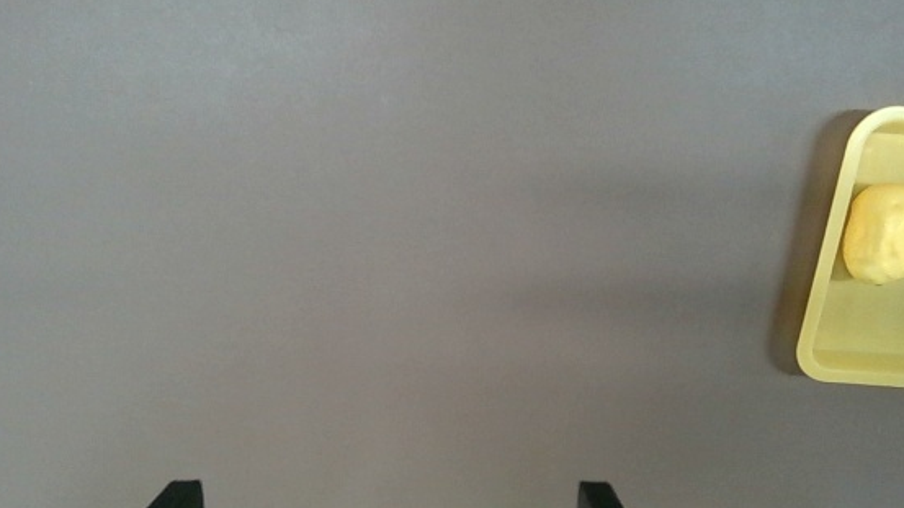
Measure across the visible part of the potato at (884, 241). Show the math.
Physical span ≈ 8.9 cm
Opposite edges: (874, 283), (899, 184)
Span in pixels = √((899 - 874)² + (283 - 184)²) = 102 px
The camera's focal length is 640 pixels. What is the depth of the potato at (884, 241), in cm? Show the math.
Depth = focal length × physical span / span in pixels = 640 × 8.9 / 102 = 55.8 cm
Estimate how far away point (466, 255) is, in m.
0.618
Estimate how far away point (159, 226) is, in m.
0.626
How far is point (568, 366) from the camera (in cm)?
64.4
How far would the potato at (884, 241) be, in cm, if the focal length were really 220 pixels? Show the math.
Depth = focal length × physical span / span in pixels = 220 × 8.9 / 102 = 19.2 cm
